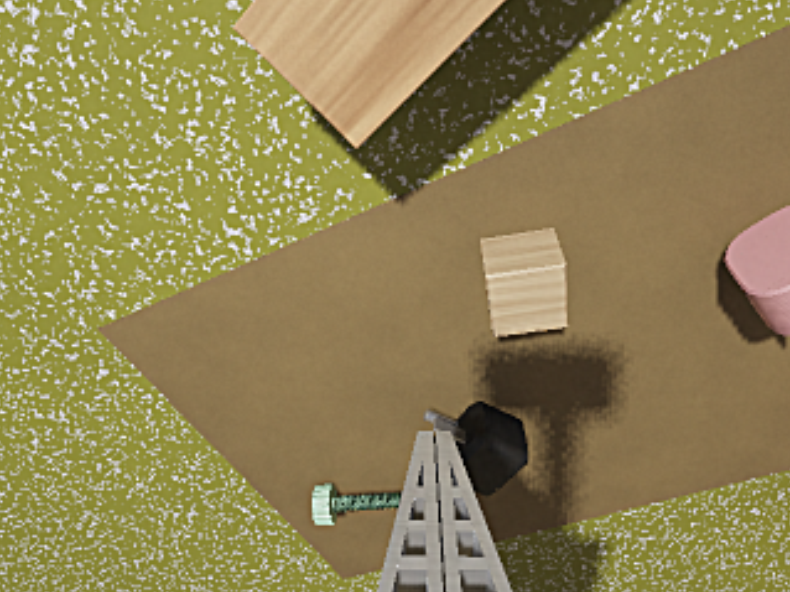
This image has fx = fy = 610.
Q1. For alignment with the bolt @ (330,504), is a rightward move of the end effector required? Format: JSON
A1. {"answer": false}

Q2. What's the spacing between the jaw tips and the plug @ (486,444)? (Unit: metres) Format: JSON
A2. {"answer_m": 0.085}

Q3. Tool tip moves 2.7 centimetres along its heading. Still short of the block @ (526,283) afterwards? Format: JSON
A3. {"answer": true}

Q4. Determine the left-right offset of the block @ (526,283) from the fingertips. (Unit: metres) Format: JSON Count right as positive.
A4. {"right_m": 0.031}

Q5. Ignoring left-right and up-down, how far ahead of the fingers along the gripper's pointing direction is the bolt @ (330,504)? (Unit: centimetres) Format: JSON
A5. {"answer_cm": 6.8}

